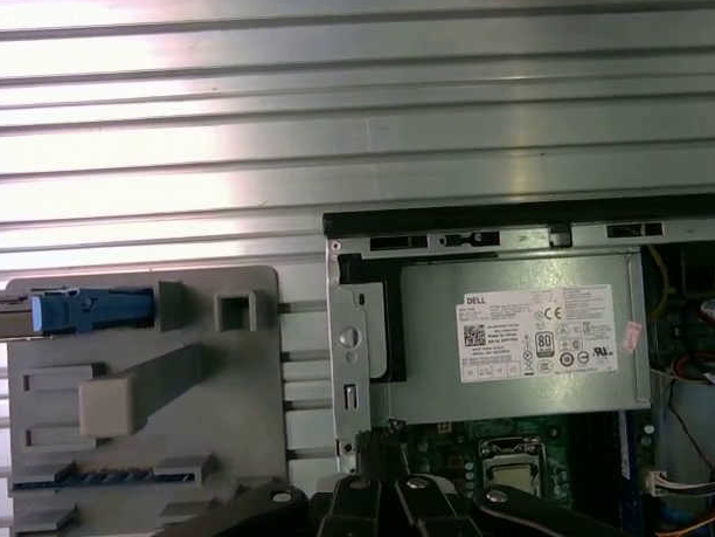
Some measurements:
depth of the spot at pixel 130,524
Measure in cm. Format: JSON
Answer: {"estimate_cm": 35.8}
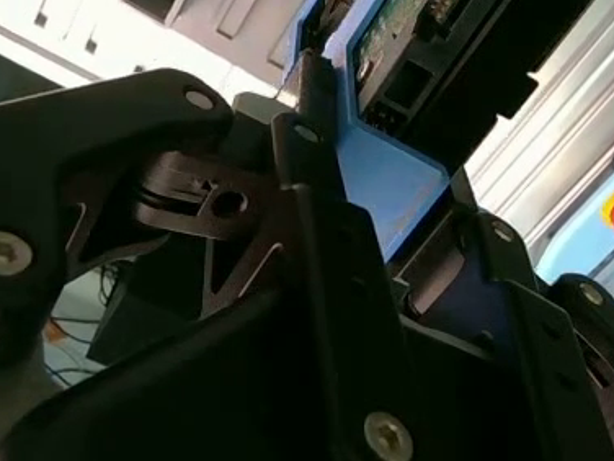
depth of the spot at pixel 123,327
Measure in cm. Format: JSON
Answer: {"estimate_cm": 128.8}
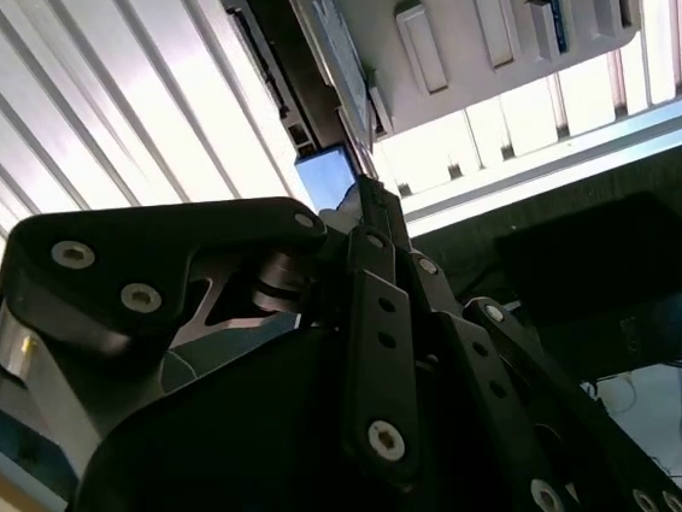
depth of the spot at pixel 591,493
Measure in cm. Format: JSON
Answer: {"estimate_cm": 8.7}
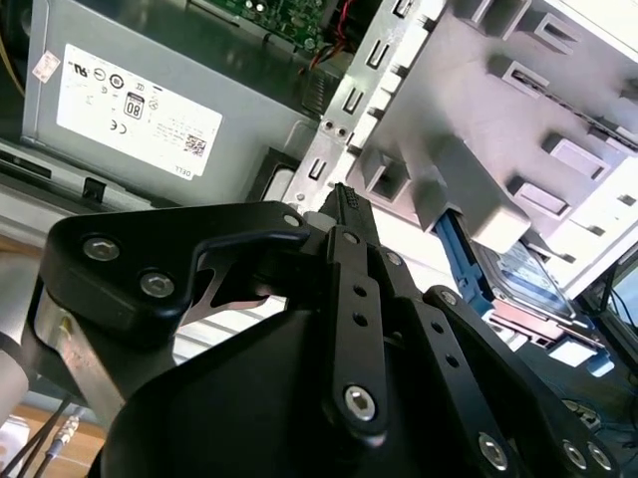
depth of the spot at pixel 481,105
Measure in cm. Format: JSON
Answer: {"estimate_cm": 33.7}
